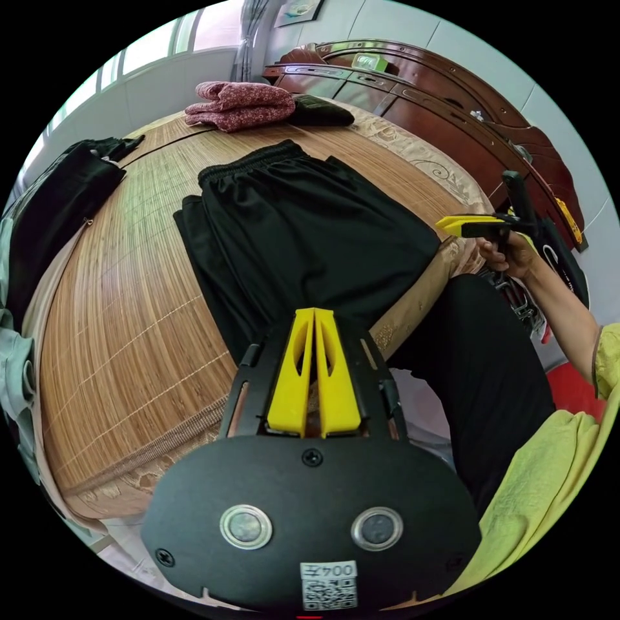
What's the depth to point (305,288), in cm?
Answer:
23.7 centimetres
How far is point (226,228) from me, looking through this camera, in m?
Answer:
0.244 metres
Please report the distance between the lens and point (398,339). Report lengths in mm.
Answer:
307 millimetres
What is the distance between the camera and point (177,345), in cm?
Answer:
19.4 centimetres
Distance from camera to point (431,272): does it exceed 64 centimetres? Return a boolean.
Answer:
False
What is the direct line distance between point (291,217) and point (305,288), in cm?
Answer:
13.3 centimetres
